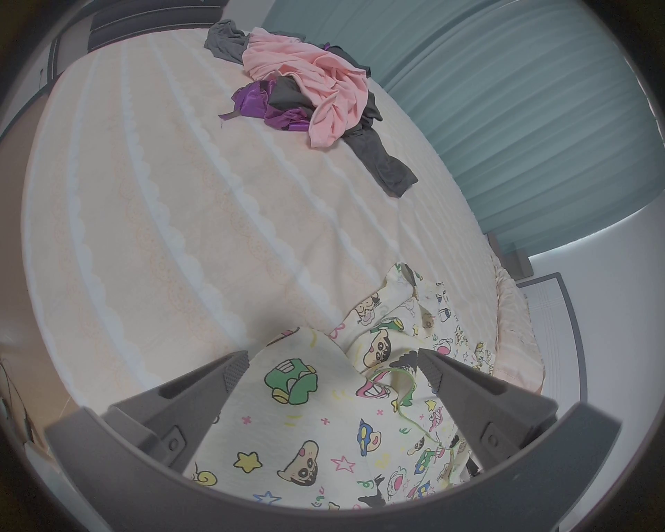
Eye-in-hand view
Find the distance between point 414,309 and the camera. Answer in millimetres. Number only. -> 235
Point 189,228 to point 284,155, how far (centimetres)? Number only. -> 15.0
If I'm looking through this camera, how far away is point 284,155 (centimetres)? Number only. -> 20.6
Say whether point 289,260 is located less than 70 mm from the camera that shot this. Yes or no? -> no
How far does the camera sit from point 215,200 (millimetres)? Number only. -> 144
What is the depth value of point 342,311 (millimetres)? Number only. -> 184
